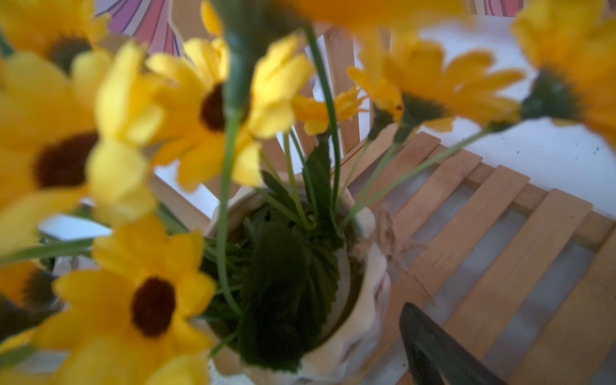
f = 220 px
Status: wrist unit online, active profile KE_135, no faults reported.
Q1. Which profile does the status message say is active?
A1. The active profile is KE_135.

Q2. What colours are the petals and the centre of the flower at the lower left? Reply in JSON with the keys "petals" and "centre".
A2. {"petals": "yellow", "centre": "dark brown"}

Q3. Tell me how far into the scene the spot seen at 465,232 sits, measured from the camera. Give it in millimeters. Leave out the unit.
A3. 155

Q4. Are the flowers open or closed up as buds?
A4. The flowers are open, with their petals spread out.

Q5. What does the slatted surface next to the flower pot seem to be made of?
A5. Light brown wood

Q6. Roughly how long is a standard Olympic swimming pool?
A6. 50 metres

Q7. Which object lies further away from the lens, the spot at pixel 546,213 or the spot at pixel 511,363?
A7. spot at pixel 546,213

